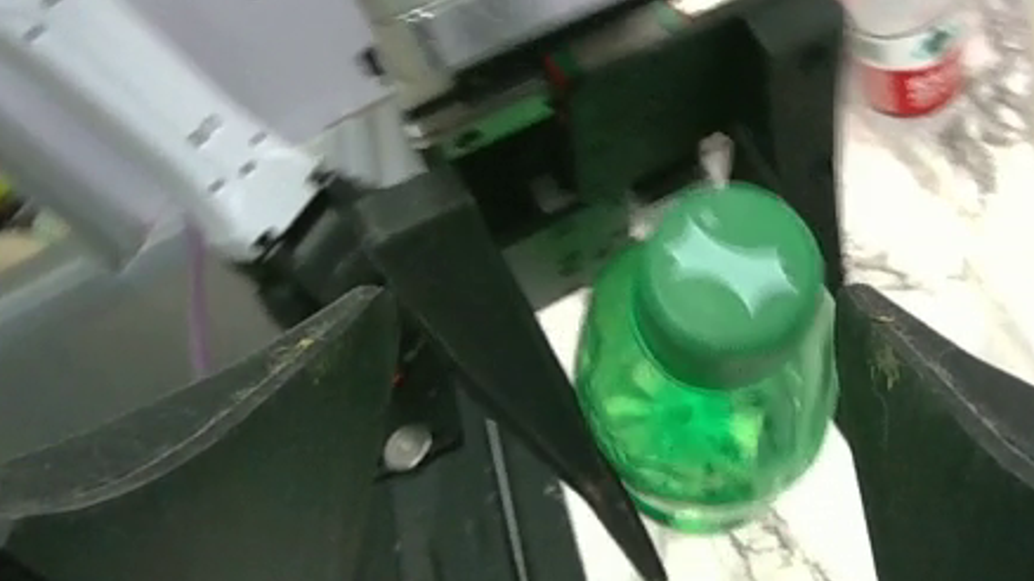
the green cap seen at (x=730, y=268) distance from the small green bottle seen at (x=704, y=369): 1.9 cm.
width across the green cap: 2.8 cm.
